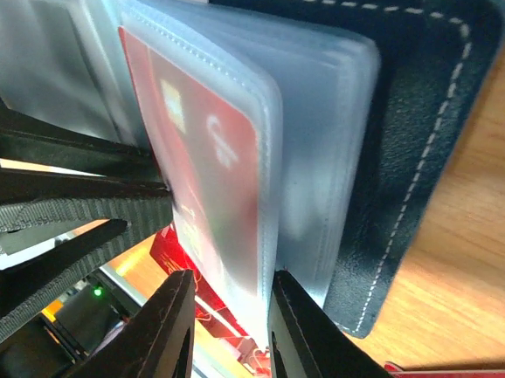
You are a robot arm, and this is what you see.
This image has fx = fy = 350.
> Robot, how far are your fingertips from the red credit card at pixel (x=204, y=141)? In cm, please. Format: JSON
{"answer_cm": 4.3}
